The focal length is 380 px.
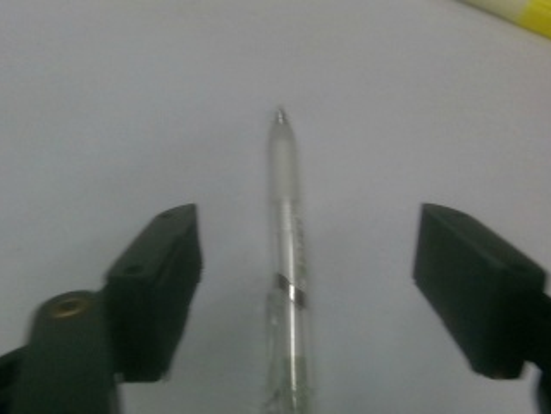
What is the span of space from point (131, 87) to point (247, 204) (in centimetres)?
9.0

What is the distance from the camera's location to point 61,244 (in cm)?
14.6

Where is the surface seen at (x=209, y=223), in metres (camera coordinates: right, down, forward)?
(-0.028, 0.007, 0.156)

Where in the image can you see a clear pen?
[286, 226]

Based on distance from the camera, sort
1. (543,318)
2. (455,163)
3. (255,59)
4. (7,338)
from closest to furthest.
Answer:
(543,318), (7,338), (455,163), (255,59)

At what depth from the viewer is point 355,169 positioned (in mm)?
175

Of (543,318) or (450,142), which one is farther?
(450,142)

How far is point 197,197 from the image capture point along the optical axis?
16.1 centimetres

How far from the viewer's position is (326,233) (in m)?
0.158

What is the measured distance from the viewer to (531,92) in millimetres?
210

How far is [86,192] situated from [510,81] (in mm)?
231

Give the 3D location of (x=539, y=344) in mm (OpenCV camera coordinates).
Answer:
(48, 25, 68)

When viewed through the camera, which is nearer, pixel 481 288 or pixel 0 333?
pixel 481 288

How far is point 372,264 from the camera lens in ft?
0.501

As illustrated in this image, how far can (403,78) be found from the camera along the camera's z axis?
0.207 metres

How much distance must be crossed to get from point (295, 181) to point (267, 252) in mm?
37

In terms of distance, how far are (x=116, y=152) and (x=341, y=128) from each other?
10.8 centimetres

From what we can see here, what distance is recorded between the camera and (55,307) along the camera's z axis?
66 millimetres

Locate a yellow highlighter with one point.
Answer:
(538, 12)
